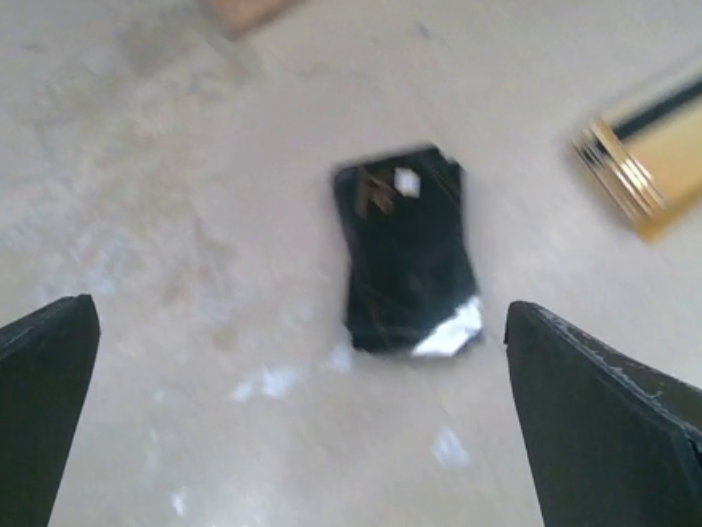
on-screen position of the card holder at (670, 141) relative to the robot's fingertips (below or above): above
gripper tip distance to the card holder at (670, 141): 26.8 cm
